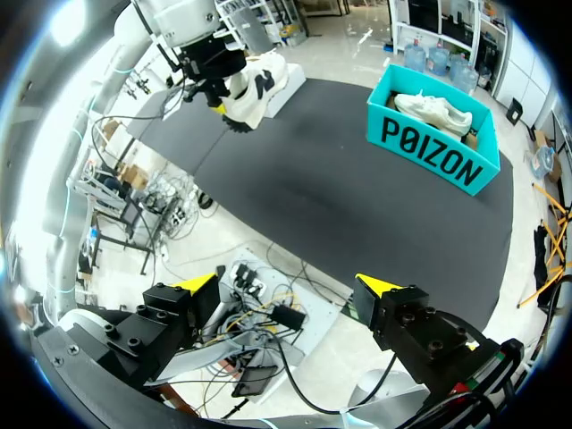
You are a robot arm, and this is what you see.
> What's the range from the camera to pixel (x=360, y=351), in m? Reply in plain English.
The range from the camera to pixel (x=360, y=351) is 0.875 m.
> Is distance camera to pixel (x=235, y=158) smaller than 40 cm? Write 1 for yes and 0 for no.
0
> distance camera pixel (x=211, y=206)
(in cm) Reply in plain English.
Along the camera's viewing axis, pixel (x=211, y=206) is 165.5 cm out.
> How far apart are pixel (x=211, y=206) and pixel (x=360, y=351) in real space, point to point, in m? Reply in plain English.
A string stretched from pixel (x=211, y=206) to pixel (x=360, y=351) would measure 1.677 m.
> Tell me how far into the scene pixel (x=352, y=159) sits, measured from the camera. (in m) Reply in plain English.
Pixel (x=352, y=159) sits 0.530 m from the camera.
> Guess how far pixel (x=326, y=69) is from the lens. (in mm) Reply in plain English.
Along the camera's viewing axis, pixel (x=326, y=69) is 1922 mm out.
